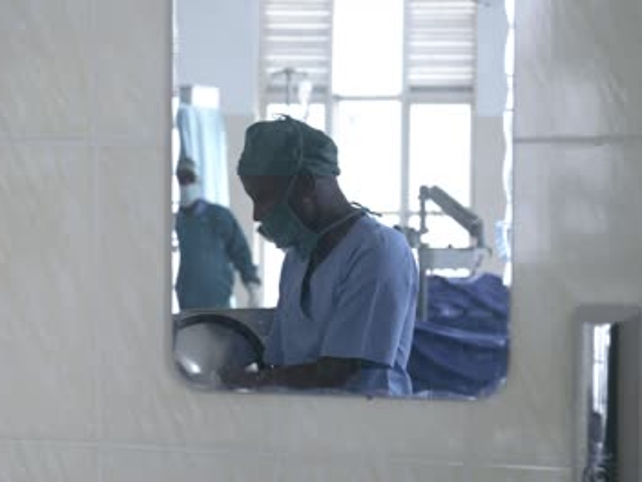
Question: How far away does the wall tile near (586, 265) sit from the point where this was shot? I need it in m.
Answer: About 1.81 metres.

